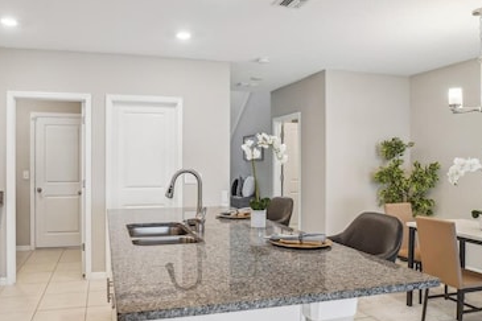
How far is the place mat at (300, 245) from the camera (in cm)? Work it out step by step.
Edge pixels: (270, 243), (332, 244)
Actual span ~ 29.0 cm
Span in pixels = sqrt((332 - 270)**2 + (244 - 243)**2) = 62 px
Focal length ~ 410 px
Depth = focal length * actual span / span in pixels = 410 * 29.0 / 62 = 191.8 cm
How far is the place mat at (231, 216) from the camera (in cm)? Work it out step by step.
Edge pixels: (217, 216), (250, 216)
Actual span ~ 24.1 cm
Span in pixels = 250 - 217 = 33 px
Depth = focal length * actual span / span in pixels = 410 * 24.1 / 33 = 299.4 cm
